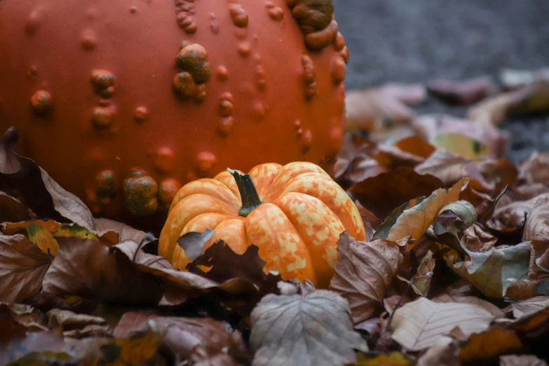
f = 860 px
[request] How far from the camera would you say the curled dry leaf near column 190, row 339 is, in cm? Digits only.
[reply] 38.4
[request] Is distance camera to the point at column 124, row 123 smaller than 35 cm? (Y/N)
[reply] N.
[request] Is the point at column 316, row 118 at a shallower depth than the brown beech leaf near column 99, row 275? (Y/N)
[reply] N.
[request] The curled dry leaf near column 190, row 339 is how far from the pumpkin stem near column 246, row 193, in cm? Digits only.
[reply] 9.6
